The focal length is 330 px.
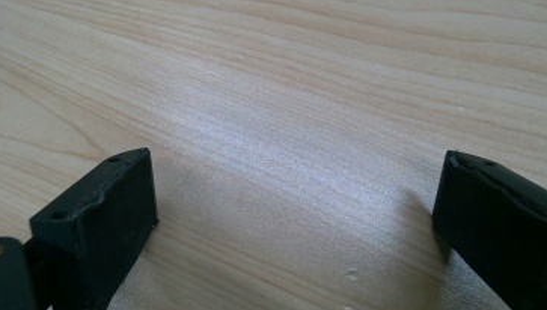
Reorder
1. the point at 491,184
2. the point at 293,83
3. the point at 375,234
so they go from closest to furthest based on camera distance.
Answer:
the point at 491,184 → the point at 375,234 → the point at 293,83

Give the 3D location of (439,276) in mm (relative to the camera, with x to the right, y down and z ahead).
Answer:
(47, 34, 93)

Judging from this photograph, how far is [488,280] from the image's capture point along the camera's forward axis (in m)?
0.072

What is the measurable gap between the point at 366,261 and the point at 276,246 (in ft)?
0.086

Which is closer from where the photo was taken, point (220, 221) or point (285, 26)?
point (220, 221)

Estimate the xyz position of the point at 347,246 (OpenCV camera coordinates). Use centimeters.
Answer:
(2.2, 2.7, 9.6)

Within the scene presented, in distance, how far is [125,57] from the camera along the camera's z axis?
4.99 inches

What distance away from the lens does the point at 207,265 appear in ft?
0.304

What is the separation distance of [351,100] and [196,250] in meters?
0.074

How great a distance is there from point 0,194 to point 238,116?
0.080 metres

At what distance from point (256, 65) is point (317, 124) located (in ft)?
0.112

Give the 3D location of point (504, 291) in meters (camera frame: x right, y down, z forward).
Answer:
(0.047, 0.028, 0.068)

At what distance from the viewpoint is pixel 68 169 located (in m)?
0.105

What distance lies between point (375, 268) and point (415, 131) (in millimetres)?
50

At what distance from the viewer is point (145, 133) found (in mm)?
112

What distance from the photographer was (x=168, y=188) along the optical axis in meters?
0.103

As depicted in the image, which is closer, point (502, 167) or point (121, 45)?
point (502, 167)

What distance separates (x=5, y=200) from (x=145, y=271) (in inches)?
2.05

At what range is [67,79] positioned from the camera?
0.400 ft

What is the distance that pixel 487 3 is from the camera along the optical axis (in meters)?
0.144

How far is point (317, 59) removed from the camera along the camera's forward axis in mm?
128

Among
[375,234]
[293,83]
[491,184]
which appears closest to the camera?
[491,184]
